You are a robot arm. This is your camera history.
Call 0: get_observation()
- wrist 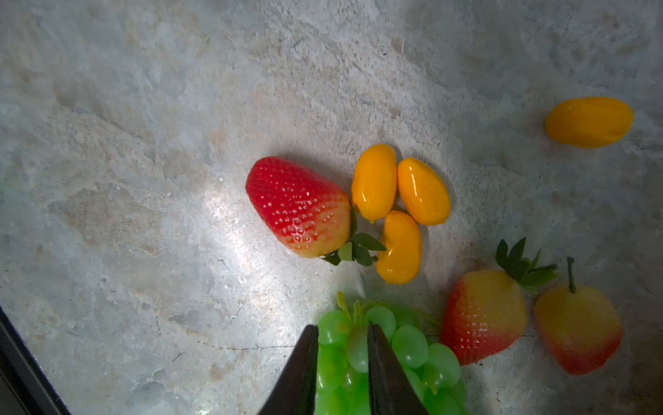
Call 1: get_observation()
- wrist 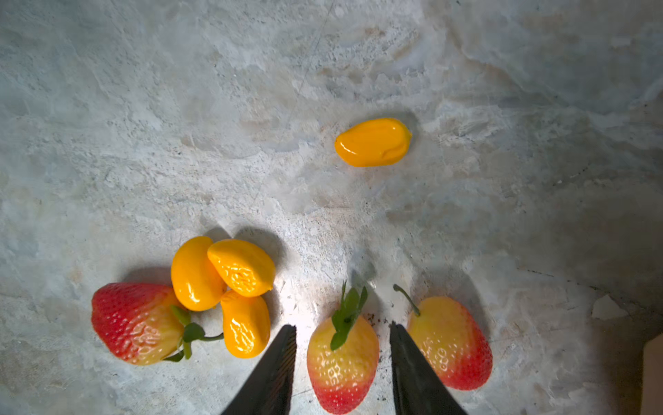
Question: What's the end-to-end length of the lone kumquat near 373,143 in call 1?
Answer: 1.5 inches

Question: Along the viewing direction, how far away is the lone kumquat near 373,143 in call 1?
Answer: 4.6 inches

